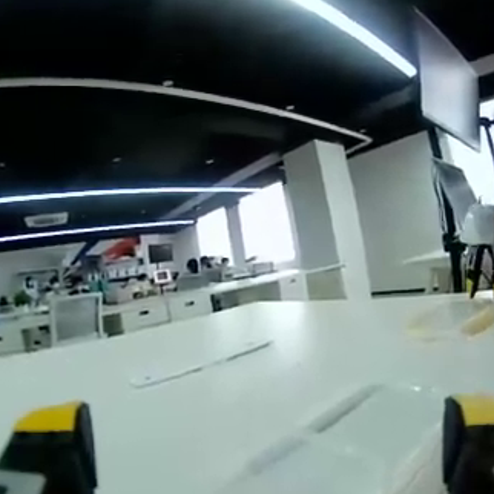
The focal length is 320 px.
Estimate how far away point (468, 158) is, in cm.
393.8
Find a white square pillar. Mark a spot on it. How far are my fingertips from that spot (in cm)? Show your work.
Where the fingertips would meet: pixel (257, 380), depth ≈ 12.4 cm
White square pillar: pixel (319, 181), depth ≈ 471.4 cm
Ahead = object depth - fingertip depth = 471.4 - 12.4 = 459.0 cm
Right of the fingertips ≈ 84.7 cm
Down from the fingertips ≈ -116.0 cm
Total distance = √(ahead² + right² + down²) = √(459.0² + 84.7² + (-116.0)²) = 480.9 cm
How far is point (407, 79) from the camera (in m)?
3.465
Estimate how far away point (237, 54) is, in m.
2.714
